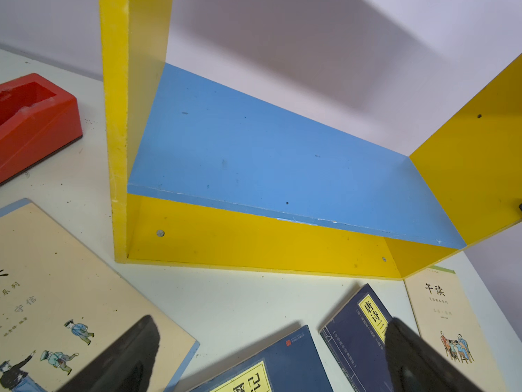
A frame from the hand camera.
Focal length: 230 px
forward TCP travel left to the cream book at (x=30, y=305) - 0.096 m
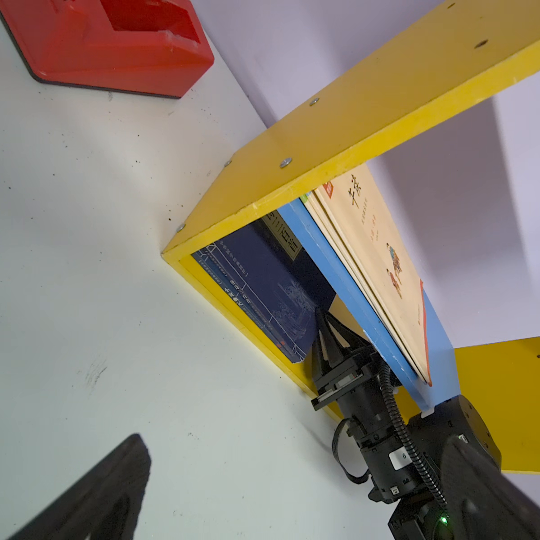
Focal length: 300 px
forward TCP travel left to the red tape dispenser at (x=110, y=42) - 0.217 m
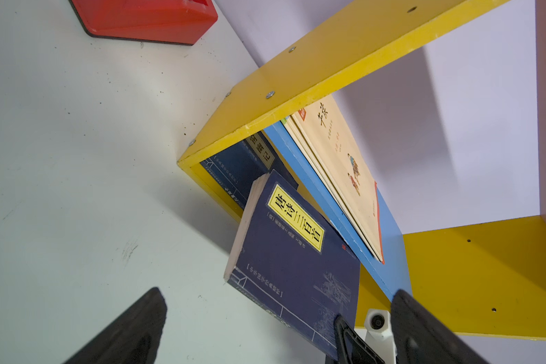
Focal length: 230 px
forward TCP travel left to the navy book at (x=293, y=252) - 0.122 m
